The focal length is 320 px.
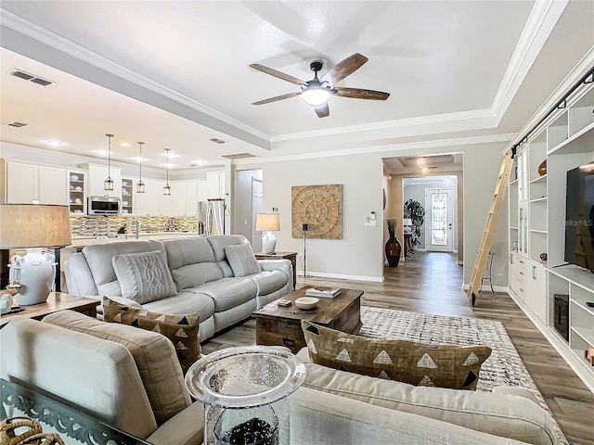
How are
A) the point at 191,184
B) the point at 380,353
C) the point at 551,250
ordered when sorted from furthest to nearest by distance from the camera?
the point at 191,184 > the point at 551,250 > the point at 380,353

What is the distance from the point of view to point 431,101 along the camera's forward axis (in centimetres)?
440

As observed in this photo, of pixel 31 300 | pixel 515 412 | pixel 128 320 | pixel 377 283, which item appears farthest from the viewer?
pixel 377 283

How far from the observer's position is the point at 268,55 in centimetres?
320

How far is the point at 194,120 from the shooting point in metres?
4.46

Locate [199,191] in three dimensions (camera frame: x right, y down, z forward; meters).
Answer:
(-2.63, -0.83, 8.56)

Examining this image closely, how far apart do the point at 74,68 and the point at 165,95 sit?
1.08 m

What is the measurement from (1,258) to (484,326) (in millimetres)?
4734

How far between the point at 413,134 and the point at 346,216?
2.02 meters

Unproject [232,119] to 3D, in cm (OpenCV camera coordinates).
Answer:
(-104, -167, 515)

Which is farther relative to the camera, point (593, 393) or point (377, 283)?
point (377, 283)

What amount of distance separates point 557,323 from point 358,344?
3.07 metres

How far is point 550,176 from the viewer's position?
128 inches

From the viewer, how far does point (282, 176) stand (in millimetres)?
7055

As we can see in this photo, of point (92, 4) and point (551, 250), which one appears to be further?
point (551, 250)

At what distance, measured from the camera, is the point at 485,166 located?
534cm

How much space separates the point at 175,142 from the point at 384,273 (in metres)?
5.04

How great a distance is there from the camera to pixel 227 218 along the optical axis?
7621 mm

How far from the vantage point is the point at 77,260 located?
2.80 meters

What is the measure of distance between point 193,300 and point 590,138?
3.89m

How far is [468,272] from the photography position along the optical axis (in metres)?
5.46

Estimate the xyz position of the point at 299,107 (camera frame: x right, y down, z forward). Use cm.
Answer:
(3, -168, 464)

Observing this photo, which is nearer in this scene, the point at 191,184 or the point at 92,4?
the point at 92,4
